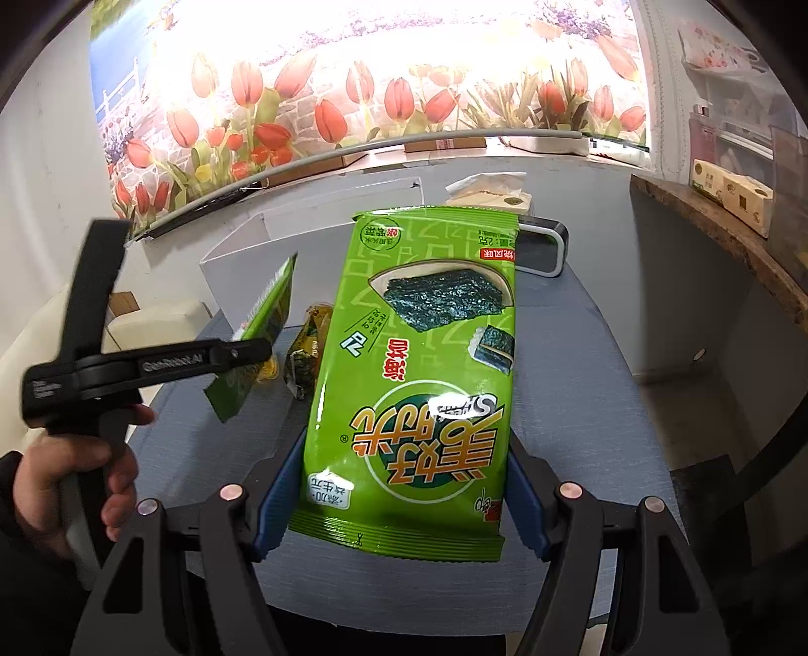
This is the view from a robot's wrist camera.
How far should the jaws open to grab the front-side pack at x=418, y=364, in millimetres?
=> 68 mm or so.
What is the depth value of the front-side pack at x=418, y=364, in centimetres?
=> It's about 10.6 cm away.
